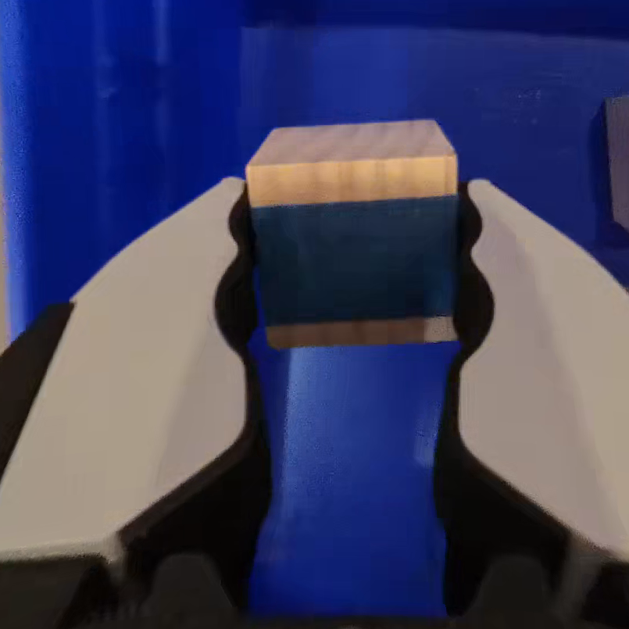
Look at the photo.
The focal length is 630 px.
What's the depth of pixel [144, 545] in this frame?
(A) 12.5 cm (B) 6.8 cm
B
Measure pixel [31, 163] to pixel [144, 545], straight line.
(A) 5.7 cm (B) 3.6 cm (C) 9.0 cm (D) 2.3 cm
C
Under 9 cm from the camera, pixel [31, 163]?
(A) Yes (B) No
B
